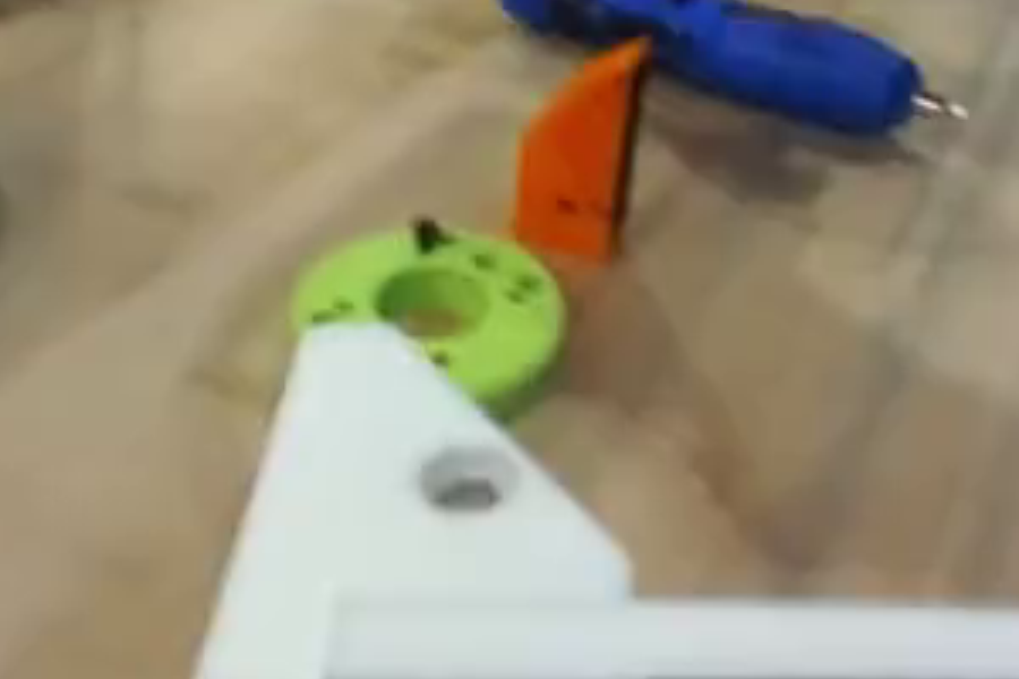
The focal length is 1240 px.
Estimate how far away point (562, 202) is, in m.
0.458
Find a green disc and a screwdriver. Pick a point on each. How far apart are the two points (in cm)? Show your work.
Green disc: at (453, 283), depth ≈ 42.2 cm
Screwdriver: at (786, 62), depth ≈ 54.6 cm
Offset across the image ≈ 15.6 cm
Depth offset = 54.6 − 42.2 = 12.4 cm
Total distance = √(offset across the image² + depth offset²) = √(15.6² + 12.4²) = 19.9 cm
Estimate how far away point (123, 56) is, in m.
0.551
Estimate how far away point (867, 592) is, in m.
0.354
